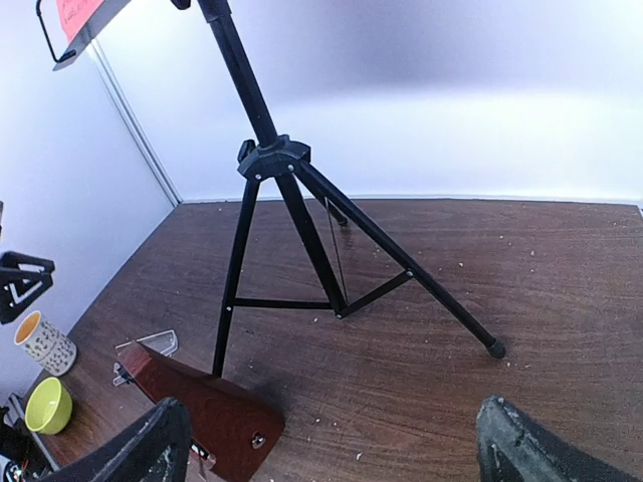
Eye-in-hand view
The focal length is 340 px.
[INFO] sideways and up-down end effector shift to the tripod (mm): left: 43 / up: 34
